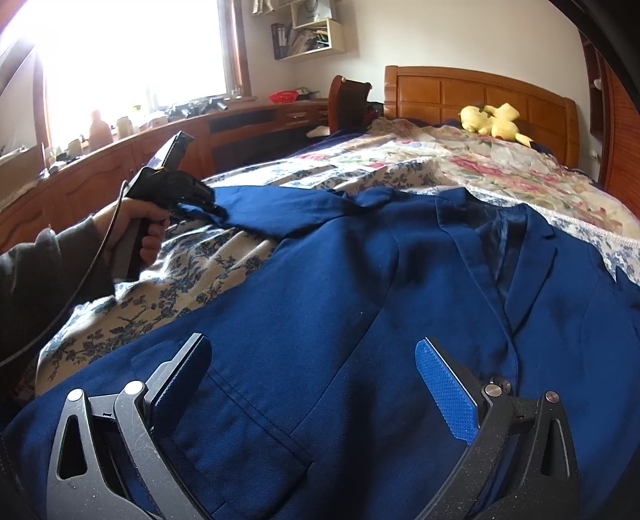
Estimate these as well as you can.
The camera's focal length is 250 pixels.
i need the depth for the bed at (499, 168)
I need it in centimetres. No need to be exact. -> 68 centimetres
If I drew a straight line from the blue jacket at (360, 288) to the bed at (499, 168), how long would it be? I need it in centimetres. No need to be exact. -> 91 centimetres
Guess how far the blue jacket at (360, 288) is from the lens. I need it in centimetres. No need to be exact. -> 19 centimetres
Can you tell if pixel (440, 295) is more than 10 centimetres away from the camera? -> yes
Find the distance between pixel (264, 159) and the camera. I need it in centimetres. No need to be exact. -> 131 centimetres
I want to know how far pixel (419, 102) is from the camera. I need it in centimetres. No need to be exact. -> 130 centimetres
